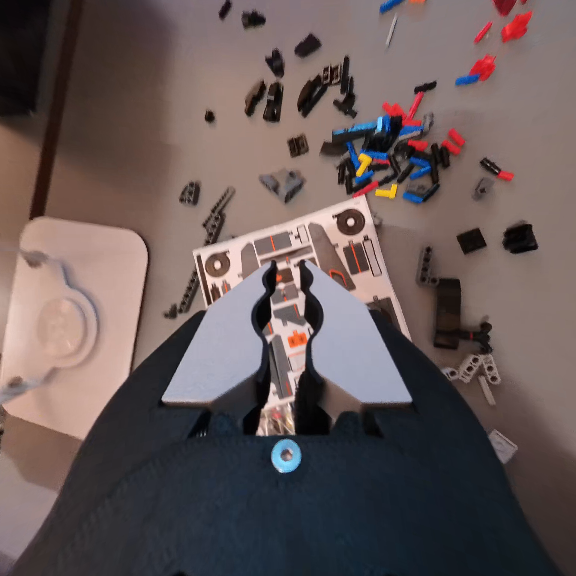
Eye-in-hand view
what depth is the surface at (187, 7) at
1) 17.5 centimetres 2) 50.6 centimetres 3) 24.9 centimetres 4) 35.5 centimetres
3

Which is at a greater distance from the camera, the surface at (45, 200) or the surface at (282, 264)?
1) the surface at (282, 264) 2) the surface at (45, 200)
2

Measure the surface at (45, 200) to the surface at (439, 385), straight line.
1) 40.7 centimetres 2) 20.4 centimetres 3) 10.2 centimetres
1

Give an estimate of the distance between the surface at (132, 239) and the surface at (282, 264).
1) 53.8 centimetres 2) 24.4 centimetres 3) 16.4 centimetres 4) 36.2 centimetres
3

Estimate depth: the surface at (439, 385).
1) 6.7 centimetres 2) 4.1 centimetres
1

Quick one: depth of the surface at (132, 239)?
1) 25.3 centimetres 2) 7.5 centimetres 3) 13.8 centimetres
1

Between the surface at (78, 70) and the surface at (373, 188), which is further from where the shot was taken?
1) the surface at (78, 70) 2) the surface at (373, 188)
1

